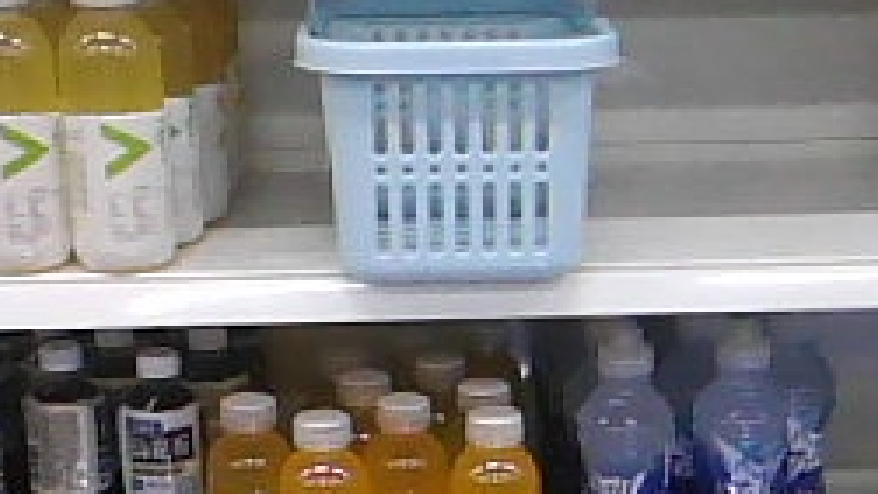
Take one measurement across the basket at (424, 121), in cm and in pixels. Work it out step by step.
True size ~ 14.5 cm
Opposite edges: (328, 124), (591, 117)
Apparent size = sqrt((591 - 328)**2 + (124 - 117)**2) = 263 px
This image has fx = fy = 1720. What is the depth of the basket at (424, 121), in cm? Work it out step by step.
Depth = focal length * true size / apparent size = 1720 * 14.5 / 263 = 94.8 cm
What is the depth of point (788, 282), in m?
1.03
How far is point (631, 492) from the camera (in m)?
1.13
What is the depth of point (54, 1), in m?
1.03
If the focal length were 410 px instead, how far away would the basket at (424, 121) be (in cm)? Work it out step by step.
Depth = focal length * true size / apparent size = 410 * 14.5 / 263 = 22.6 cm
